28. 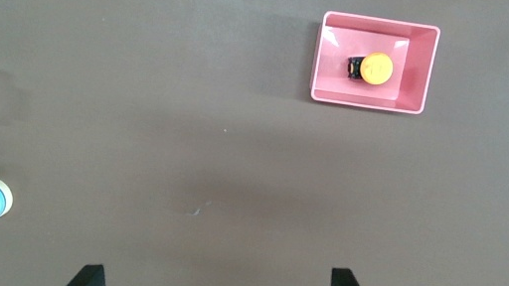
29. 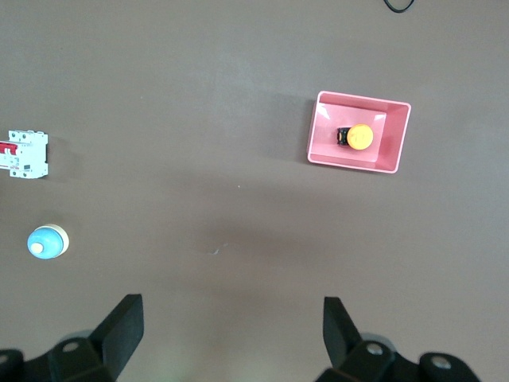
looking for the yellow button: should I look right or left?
right
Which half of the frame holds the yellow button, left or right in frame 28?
right
